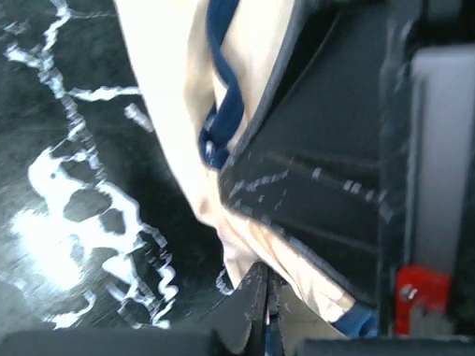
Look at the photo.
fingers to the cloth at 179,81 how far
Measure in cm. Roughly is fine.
8
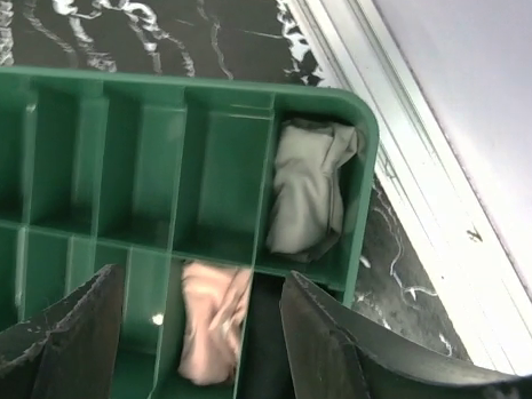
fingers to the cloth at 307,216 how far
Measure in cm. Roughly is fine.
18
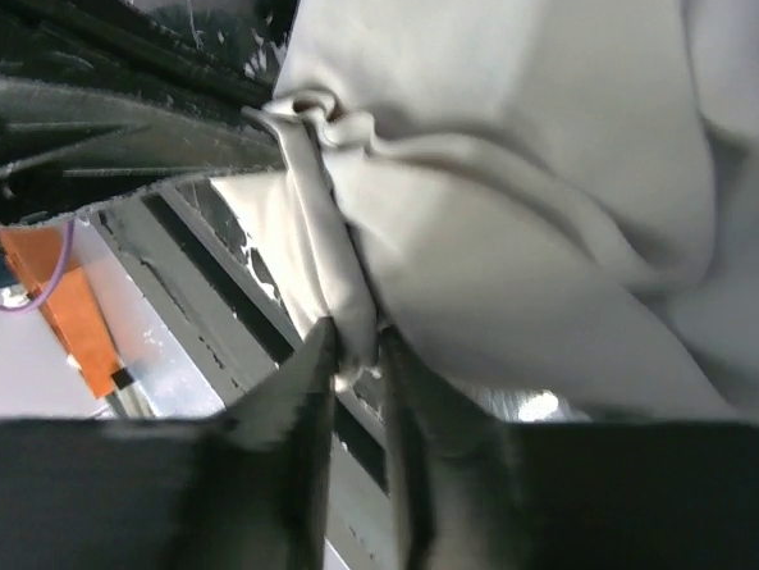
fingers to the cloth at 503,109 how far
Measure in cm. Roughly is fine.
8
